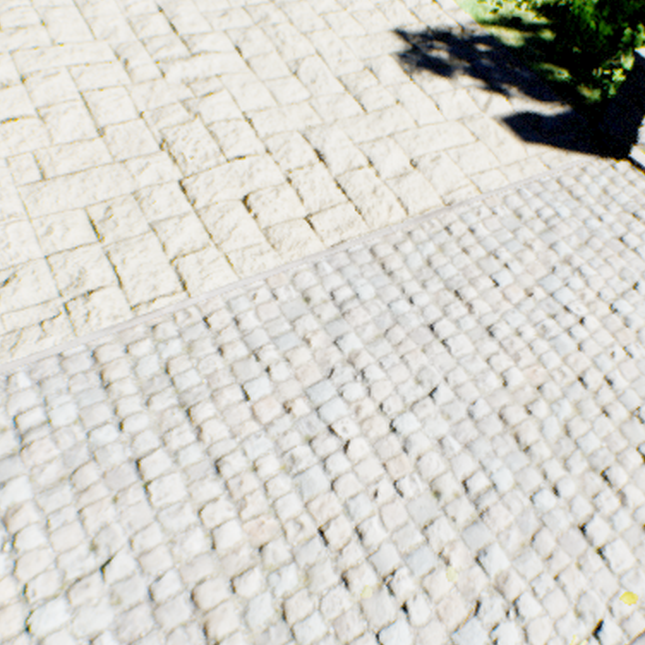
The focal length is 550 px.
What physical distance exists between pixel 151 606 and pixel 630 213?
489cm

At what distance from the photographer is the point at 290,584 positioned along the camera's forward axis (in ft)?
9.73

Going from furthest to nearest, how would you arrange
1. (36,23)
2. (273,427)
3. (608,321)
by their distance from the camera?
(36,23) > (608,321) > (273,427)

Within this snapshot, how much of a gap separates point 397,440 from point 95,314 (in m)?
2.21

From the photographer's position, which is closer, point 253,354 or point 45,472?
point 45,472

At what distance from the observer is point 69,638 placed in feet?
9.28

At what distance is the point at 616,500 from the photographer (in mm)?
3307

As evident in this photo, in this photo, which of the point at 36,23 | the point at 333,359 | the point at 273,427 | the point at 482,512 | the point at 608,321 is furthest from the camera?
the point at 36,23

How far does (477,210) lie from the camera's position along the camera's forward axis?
4.76m

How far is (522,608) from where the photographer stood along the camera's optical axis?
9.67 feet

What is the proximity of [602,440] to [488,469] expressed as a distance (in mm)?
887

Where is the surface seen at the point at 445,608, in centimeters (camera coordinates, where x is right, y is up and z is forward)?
(68, -157, 293)

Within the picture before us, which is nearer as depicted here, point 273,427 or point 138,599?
point 138,599

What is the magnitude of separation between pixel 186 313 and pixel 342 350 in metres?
1.12

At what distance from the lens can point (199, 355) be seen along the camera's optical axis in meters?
3.79

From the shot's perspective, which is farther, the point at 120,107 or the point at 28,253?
the point at 120,107

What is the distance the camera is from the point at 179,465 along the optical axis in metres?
3.34

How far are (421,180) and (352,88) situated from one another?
1.43 m

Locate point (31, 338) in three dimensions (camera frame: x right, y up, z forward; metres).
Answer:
(-1.84, -0.11, 3.83)

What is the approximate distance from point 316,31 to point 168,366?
14.3 feet

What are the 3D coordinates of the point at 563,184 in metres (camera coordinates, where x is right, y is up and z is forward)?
(2.34, 1.33, 5.03)

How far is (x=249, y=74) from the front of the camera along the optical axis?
221 inches

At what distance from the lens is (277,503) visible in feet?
10.6
